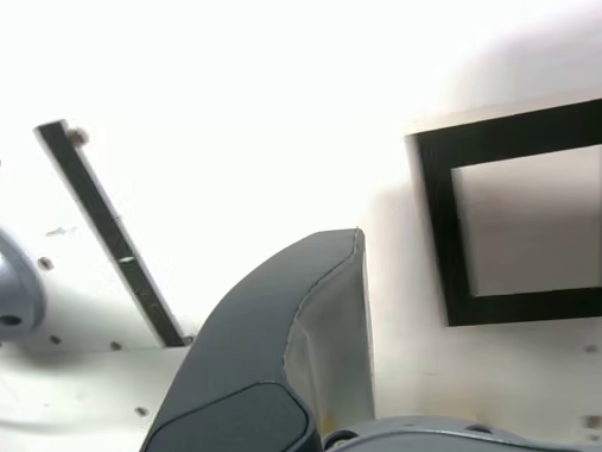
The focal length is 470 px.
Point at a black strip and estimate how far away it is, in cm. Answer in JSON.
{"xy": [70, 162], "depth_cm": 24.6}
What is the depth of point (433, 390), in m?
0.282
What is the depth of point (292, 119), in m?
0.209
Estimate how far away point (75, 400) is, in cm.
37.0
